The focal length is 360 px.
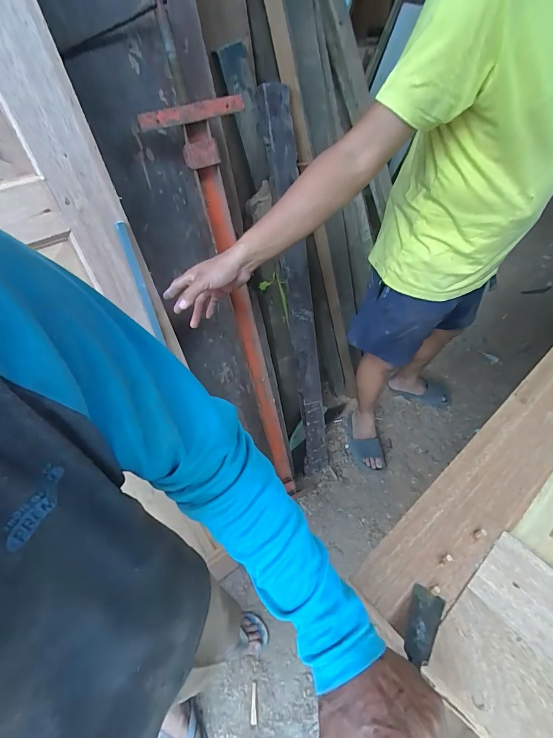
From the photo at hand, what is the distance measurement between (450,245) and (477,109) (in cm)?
27.3

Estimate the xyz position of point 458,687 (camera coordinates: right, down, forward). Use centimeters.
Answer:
(18.3, 31.9, 36.2)

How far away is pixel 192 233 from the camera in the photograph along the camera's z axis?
2.723 feet

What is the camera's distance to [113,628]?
0.292m

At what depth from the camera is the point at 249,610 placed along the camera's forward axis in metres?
1.126

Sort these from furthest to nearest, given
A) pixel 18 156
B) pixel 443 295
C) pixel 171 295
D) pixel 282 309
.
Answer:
pixel 282 309
pixel 443 295
pixel 171 295
pixel 18 156

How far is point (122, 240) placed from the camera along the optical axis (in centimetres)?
65.5

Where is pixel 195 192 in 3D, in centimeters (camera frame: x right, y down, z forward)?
(-18.3, -39.9, 81.5)

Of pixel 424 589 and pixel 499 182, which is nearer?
pixel 424 589

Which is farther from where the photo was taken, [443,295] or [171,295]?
[443,295]

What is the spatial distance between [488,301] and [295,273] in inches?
62.18

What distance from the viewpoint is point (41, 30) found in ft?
1.643

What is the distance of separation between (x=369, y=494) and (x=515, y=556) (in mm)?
963

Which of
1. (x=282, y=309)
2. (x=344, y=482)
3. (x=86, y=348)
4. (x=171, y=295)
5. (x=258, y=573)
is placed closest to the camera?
(x=86, y=348)

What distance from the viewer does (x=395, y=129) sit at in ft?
2.035

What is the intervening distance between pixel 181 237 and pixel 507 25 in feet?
2.161

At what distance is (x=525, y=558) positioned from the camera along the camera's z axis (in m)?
0.442

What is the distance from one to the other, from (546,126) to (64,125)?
800 mm

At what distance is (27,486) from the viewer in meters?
0.171

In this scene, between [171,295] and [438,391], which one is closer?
[171,295]

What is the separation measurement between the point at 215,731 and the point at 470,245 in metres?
1.376

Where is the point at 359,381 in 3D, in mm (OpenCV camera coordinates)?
(310, 48, 1347)

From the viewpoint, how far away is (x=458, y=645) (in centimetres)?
38.4
